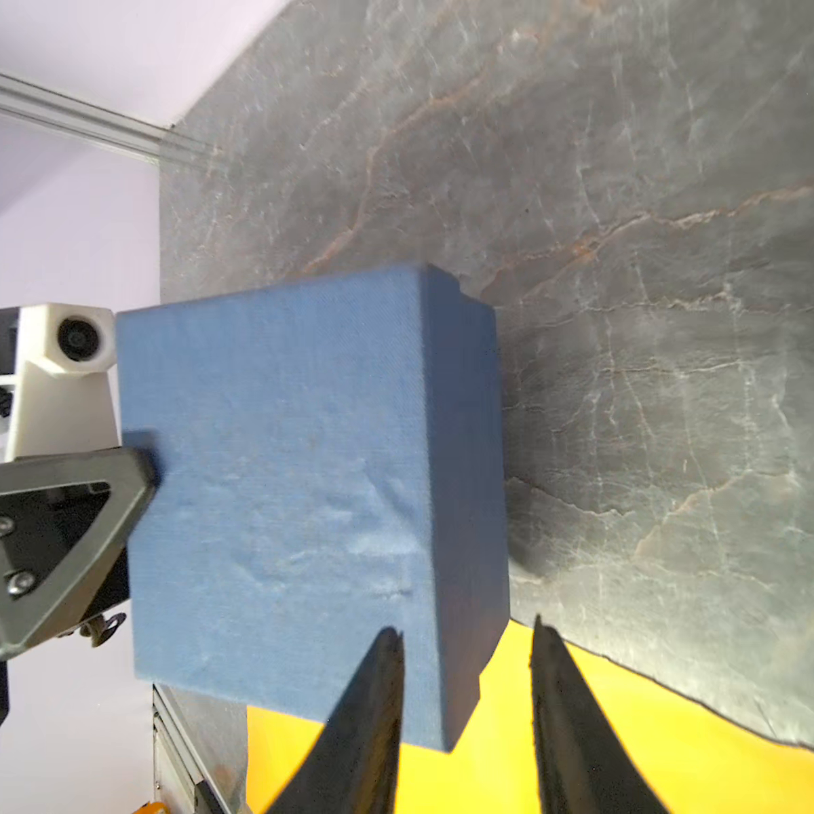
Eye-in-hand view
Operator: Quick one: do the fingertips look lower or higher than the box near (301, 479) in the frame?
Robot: In the frame, the fingertips appear lower than the box near (301, 479).
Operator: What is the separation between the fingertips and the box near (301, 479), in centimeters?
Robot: Measured at the fingertips, my distance to the box near (301, 479) is 7.4 cm.
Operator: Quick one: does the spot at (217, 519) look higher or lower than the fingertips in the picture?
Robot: The spot at (217, 519) is higher in the picture.
